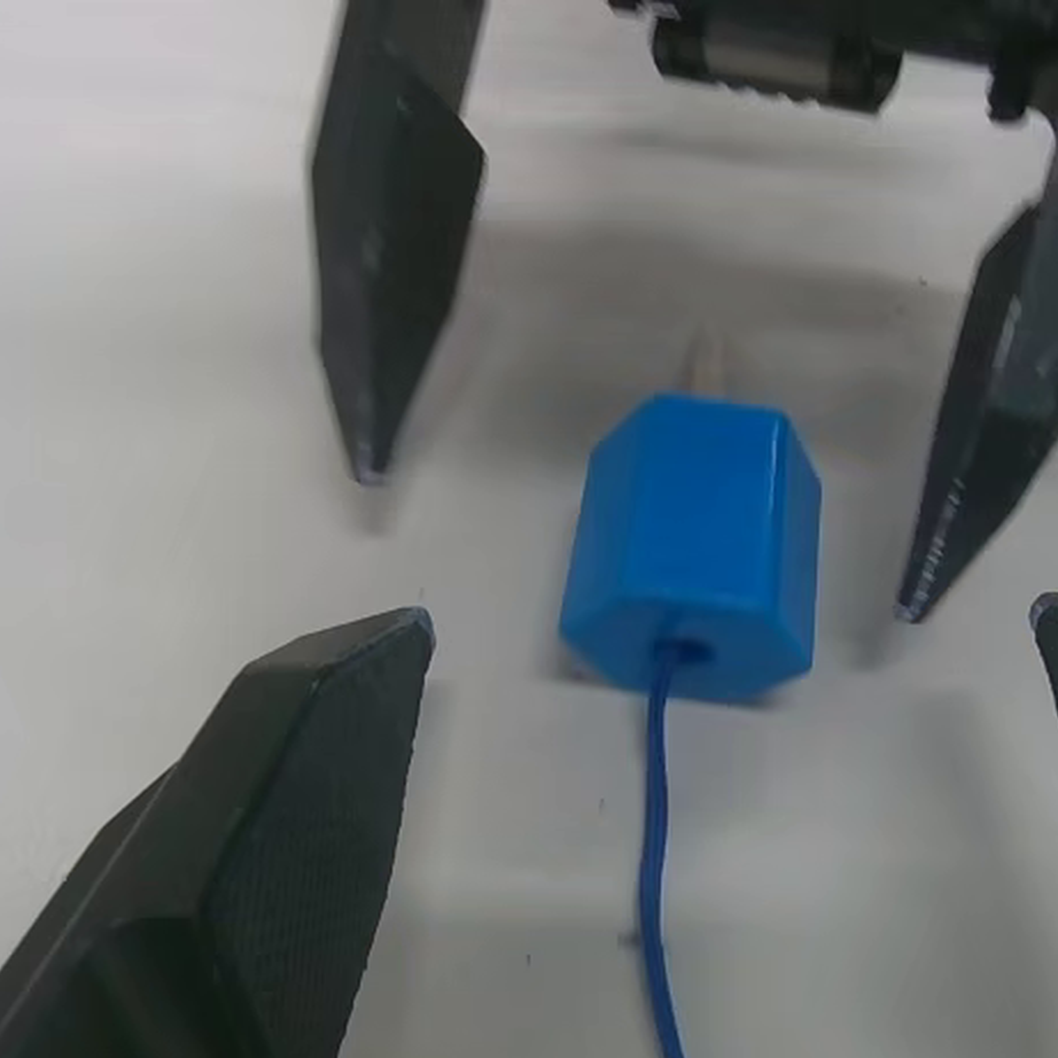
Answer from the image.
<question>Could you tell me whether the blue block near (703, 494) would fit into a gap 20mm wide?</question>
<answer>no</answer>
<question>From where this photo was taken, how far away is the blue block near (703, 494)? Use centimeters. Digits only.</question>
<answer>11.0</answer>
